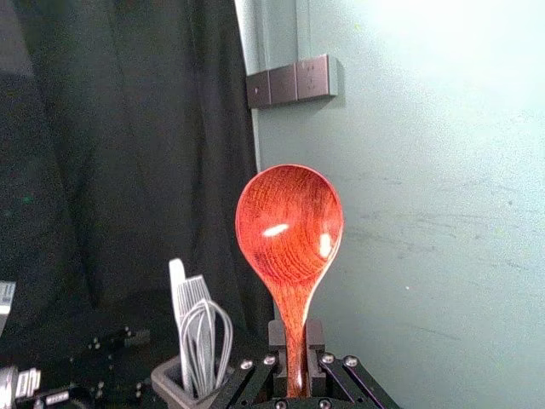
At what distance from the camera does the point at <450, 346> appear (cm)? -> about 70.7 cm
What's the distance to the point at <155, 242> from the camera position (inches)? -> about 35.2 in
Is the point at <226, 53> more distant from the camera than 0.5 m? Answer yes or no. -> yes
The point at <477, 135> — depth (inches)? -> about 23.8 in
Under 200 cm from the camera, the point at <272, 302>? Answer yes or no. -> yes
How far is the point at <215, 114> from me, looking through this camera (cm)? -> about 91.6 cm
